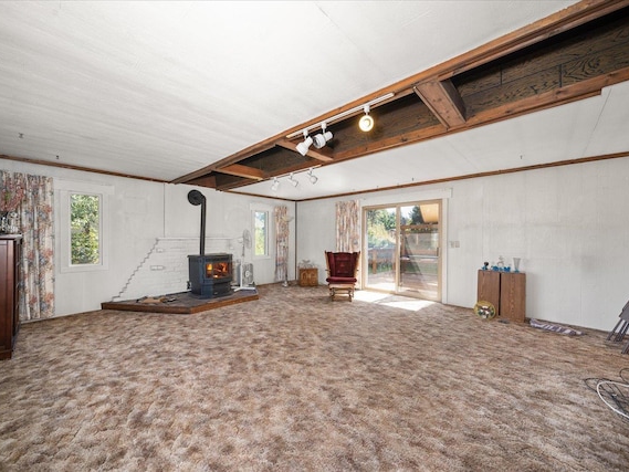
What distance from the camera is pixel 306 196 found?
23.1ft

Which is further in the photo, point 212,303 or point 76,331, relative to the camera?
point 212,303

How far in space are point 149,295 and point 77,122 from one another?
348cm

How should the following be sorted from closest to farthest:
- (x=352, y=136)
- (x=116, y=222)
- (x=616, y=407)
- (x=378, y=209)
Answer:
(x=616, y=407) → (x=352, y=136) → (x=116, y=222) → (x=378, y=209)

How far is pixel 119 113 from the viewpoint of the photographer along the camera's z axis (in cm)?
248

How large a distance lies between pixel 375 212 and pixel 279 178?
2585 mm

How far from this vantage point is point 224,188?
19.3ft

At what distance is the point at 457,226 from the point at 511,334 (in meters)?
2.07

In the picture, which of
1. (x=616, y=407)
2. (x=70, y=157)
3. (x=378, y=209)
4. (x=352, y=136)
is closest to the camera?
(x=616, y=407)

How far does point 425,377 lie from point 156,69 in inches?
127

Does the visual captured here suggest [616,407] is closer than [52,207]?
Yes

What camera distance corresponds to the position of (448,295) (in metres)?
4.99

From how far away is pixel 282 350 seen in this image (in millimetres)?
3005

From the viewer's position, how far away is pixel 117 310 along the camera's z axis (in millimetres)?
4671

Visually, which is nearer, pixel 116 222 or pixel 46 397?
pixel 46 397

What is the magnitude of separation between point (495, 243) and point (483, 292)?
34.3 inches

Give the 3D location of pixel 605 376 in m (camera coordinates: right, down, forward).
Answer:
(2.71, 1.31, 2.40)

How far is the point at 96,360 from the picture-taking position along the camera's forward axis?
2.82 m

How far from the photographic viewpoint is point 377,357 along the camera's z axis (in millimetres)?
2830

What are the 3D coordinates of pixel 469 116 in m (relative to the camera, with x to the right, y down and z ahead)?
(1.33, -1.02, 2.23)

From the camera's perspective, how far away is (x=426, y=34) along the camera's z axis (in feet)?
4.65

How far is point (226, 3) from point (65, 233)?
4.81 metres

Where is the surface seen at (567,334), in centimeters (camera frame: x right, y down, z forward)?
(338, 131, 344)
